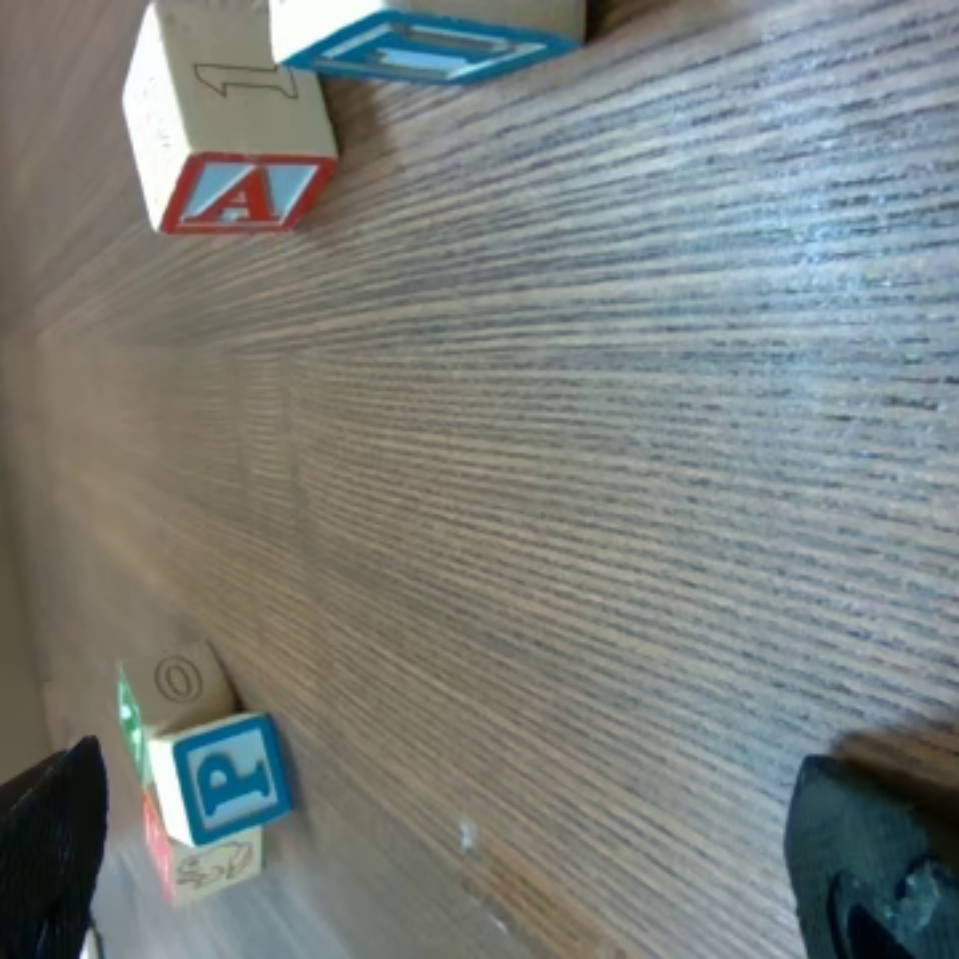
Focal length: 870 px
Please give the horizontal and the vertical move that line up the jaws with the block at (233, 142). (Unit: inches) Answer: 1.5 inches left, 2.4 inches up.
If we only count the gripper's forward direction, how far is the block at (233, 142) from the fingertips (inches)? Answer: About 3.5 inches.
